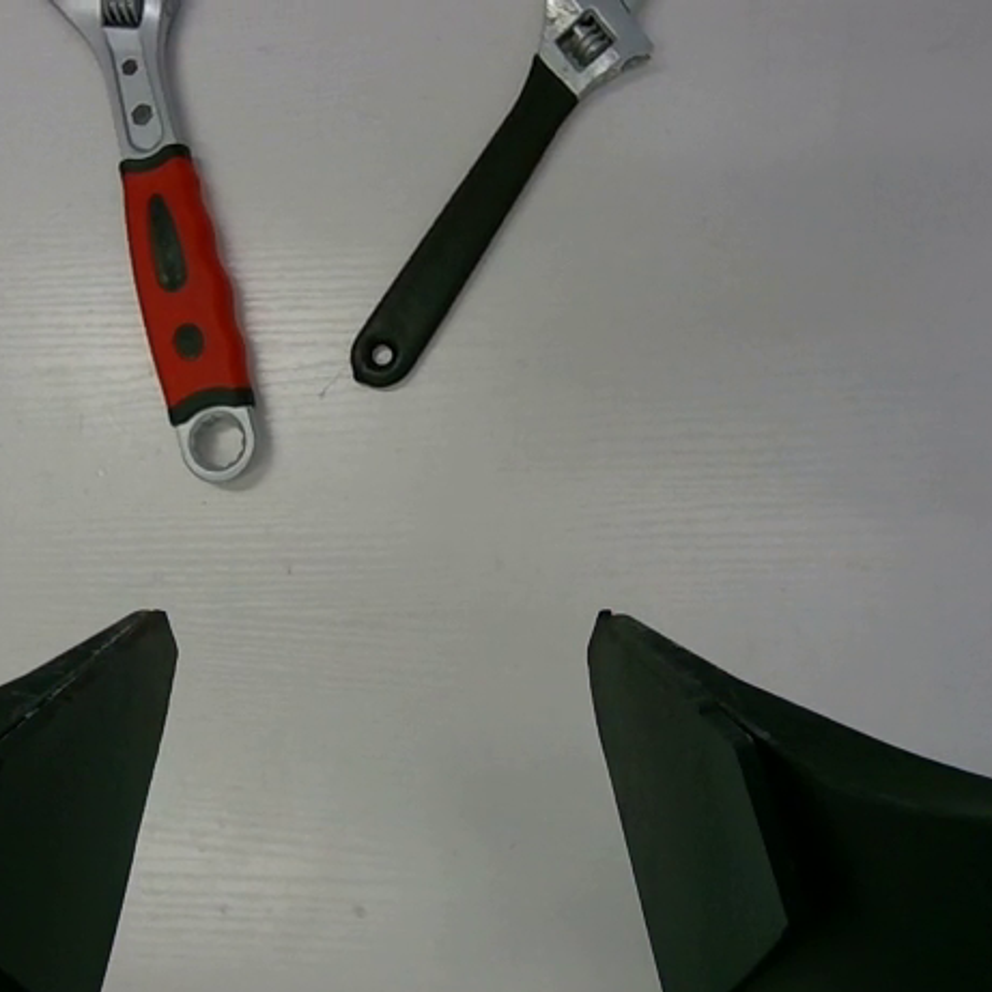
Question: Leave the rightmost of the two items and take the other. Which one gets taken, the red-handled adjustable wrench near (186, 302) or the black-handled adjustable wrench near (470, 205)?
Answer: the red-handled adjustable wrench

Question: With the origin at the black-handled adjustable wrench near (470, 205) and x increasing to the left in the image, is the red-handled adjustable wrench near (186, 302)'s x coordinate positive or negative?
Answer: positive

